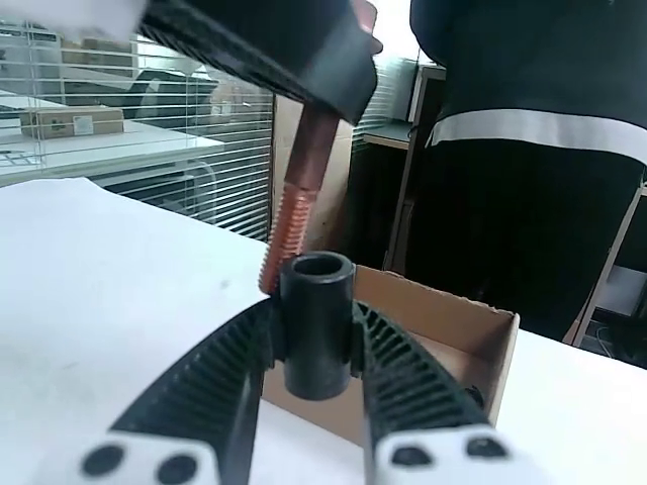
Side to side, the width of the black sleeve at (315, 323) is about 21 millimetres.
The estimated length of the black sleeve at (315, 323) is 46 millimetres.
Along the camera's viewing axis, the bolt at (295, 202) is 130 millimetres out.
